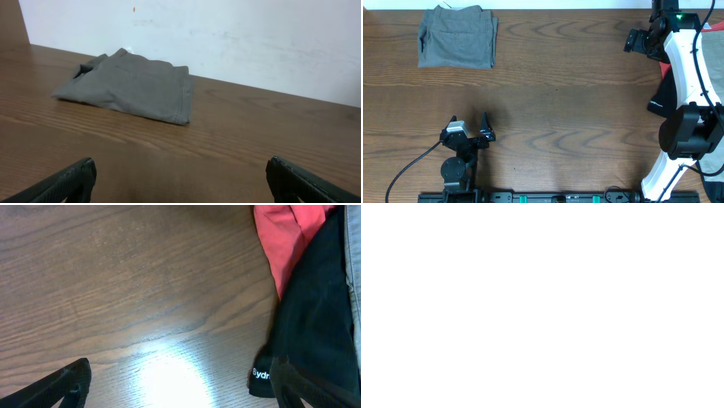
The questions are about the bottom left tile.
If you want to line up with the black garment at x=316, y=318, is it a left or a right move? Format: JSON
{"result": "right"}
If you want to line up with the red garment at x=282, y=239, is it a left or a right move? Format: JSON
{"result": "right"}
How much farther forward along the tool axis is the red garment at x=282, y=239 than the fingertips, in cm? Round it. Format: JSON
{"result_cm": 17}
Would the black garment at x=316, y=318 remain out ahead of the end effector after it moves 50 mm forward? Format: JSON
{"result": true}
